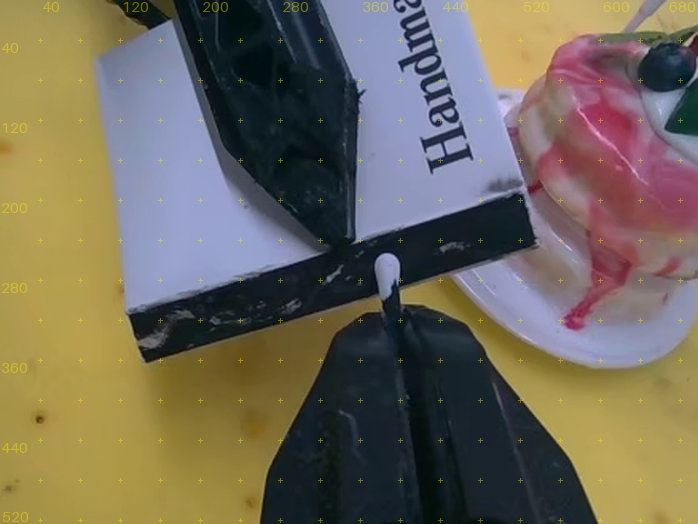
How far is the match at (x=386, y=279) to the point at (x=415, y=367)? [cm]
roughly 2.9 cm
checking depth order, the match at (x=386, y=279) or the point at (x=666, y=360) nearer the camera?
the match at (x=386, y=279)
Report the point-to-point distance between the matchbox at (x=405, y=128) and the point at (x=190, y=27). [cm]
roughly 4.6 cm
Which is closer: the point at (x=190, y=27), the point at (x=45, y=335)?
the point at (x=190, y=27)
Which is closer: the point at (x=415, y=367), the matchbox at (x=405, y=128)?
the point at (x=415, y=367)
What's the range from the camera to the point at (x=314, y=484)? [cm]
roughly 6.4 cm
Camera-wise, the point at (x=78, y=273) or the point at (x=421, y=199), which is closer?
the point at (x=421, y=199)
